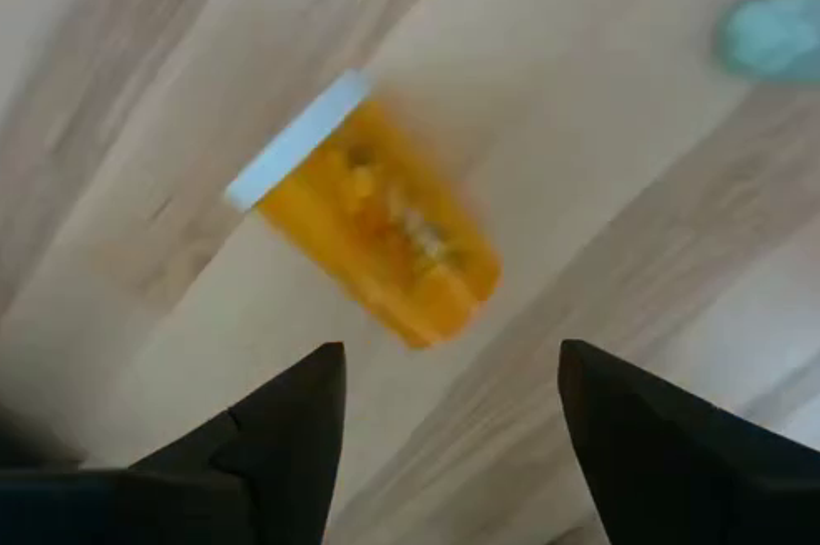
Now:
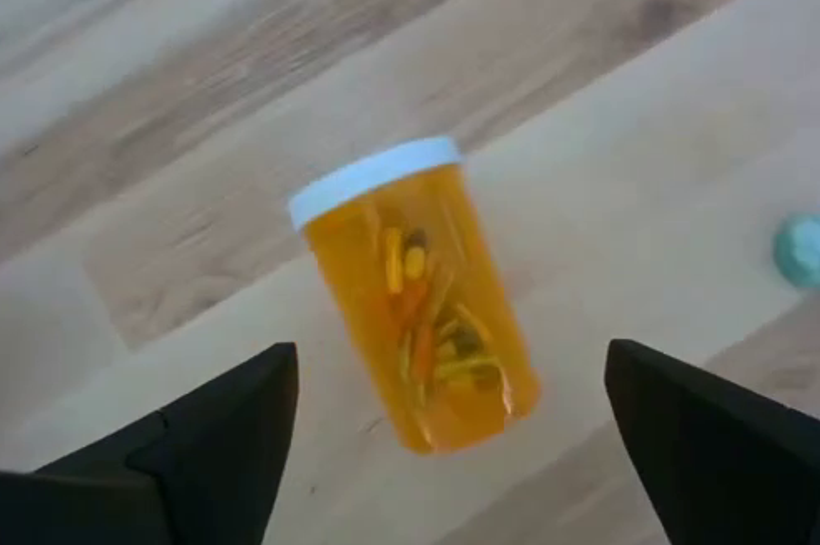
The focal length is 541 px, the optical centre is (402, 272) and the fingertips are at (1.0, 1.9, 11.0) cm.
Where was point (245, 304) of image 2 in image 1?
[233, 254]
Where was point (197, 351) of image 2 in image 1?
[214, 300]
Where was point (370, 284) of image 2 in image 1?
[327, 218]
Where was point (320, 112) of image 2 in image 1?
[216, 58]
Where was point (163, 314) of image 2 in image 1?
[174, 280]
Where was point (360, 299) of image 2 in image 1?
[320, 235]
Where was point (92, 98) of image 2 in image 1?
[7, 113]
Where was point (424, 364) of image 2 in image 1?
[399, 263]
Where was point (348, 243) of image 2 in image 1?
[296, 197]
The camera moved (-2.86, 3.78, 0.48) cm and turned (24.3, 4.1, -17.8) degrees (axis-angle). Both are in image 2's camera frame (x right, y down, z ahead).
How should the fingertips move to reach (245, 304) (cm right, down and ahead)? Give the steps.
In image 1: (233, 254)
Lens distortion: small
Without the rotation = (233, 254) rotated by (-24.3, -4.1, 17.8) degrees = (156, 429)
Shift in y = 429 - 304 = 125 px
Pixels from centre = 429 - 272 = 157 px
Depth = (focal length * move down - pixels from centre * move ahead) / shift = (541 * 3.78 - 157 * 0.48) / 125 = (2044.98 - 75.36) / 125 = 1969.62 / 125 = 15.8 cm
Right of the camera = (x - centre x) * depth / focal length = (245 - 402) * 15.8 / 541 = -4.6 cm
Down from the camera = (y - centre y) * depth / focal length = (304 - 272) * 15.8 / 541 = 0.9 cm
Offset = (right, down, depth) - fingertips = (-4.6, 0.9, 15.8) - (1.0, 1.9, 11.0) = (-5.6, -1.0, 4.8) cm
Between the fingers? no
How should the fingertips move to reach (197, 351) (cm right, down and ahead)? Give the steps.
In image 1: (214, 300)
Lens distortion: small
Without the rotation = (214, 300) rotated by (-24.3, -4.1, 17.8) degrees = (111, 473)
Shift in y = 473 - 351 = 122 px
Pixels from centre = 473 - 272 = 201 px
Depth = (focal length * move down - pixels from centre * move ahead) / shift = (541 * 3.78 - 201 * 0.48) / 122 = (2044.98 - 96.48) / 122 = 1948.5 / 122 = 16.0 cm
Right of the camera = (x - centre x) * depth / focal length = (197 - 402) * 16.0 / 541 = -6.1 cm
Down from the camera = (y - centre y) * depth / focal length = (351 - 272) * 16.0 / 541 = 2.3 cm
Offset = (right, down, depth) - fingertips = (-6.1, 2.3, 16.0) - (1.0, 1.9, 11.0) = (-7.1, 0.4, 5.0) cm
Between the fingers? no
